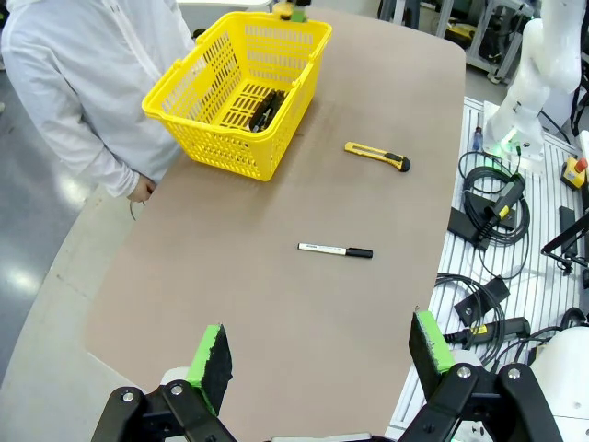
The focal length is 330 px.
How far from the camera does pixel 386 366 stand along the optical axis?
1.671ft

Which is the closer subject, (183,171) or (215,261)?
(215,261)

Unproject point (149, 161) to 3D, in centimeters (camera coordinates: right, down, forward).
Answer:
(-37.9, -16.7, 82.3)

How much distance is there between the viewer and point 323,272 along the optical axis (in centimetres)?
58.5

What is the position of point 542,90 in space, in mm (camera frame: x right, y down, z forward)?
(656, -350, 645)

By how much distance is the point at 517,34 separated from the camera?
5.309ft

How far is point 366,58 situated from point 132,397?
0.940m

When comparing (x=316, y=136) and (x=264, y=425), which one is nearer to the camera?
(x=264, y=425)

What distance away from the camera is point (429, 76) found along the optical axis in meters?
0.797

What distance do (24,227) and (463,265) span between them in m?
2.364

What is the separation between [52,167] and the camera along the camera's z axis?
6.140 ft

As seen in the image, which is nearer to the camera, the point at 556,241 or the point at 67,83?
the point at 67,83

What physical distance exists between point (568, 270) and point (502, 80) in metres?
1.992

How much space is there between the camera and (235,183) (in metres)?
0.670

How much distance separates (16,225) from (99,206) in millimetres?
758

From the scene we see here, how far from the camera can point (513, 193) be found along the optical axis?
0.739 m

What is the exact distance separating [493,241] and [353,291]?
1.465 feet

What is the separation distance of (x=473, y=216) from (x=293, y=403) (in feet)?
2.008

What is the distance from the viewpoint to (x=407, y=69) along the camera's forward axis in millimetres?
809

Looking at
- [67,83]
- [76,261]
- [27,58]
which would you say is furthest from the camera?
[76,261]

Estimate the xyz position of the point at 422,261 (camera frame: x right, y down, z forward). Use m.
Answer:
(0.242, 0.070, 0.583)

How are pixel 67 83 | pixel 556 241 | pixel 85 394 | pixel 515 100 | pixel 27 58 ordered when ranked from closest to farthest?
pixel 27 58 → pixel 67 83 → pixel 556 241 → pixel 515 100 → pixel 85 394

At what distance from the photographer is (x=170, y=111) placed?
1.930ft
